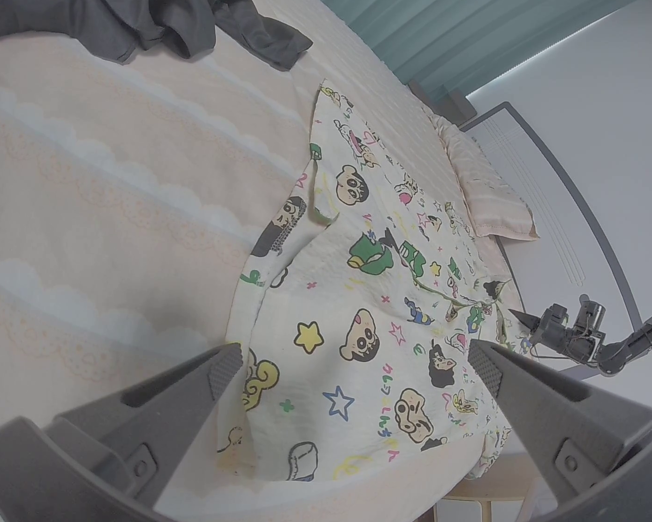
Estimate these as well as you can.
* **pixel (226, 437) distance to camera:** 0.104 metres.
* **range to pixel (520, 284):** 0.827 metres.
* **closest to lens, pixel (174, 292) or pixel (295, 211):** Pixel (174, 292).
